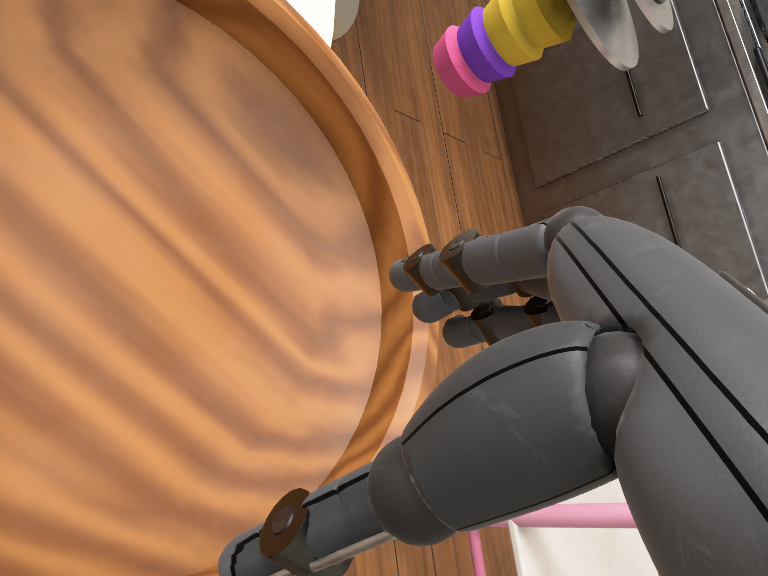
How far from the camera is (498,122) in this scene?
7.891 ft

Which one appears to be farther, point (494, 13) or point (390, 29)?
point (390, 29)

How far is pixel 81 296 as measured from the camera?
293 millimetres

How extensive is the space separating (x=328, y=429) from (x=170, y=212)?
0.169 metres

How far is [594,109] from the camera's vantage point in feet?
6.924

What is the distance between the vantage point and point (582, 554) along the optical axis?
121.3 cm

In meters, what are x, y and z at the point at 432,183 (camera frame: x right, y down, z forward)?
(0.167, -0.361, 1.905)

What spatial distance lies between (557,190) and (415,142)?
668 millimetres

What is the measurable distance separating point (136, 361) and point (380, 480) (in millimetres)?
249

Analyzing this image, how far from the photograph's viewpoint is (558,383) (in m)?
0.076

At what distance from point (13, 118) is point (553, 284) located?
30.9 centimetres

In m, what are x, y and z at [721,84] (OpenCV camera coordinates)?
(1.113, -0.671, 1.821)

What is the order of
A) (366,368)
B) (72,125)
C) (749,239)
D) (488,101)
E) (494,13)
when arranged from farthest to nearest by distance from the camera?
(488,101)
(749,239)
(494,13)
(366,368)
(72,125)

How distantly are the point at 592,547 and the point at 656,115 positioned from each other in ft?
4.809

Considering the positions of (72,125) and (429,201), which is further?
(429,201)

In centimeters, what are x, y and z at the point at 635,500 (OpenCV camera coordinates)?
(3.0, 2.6, 6.7)

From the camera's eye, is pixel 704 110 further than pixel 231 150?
Yes

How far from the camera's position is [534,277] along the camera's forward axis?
0.132m

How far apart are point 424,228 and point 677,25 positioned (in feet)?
6.588

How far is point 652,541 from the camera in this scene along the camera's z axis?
6.4 centimetres

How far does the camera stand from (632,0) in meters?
2.045

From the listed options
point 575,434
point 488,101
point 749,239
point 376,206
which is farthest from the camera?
point 488,101

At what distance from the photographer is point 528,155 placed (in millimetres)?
2299
